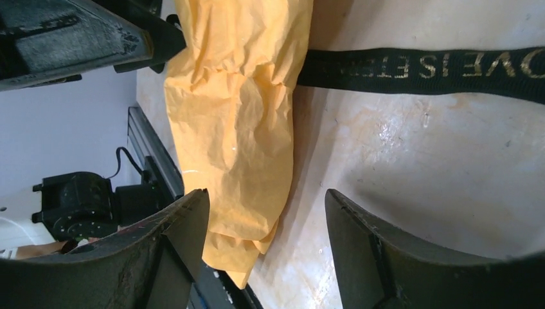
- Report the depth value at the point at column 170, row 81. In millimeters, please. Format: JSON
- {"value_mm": 174}
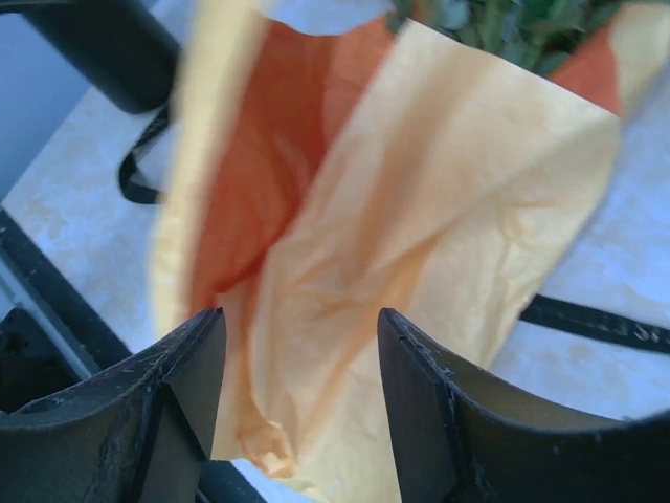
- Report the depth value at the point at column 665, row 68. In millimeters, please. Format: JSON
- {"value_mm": 334}
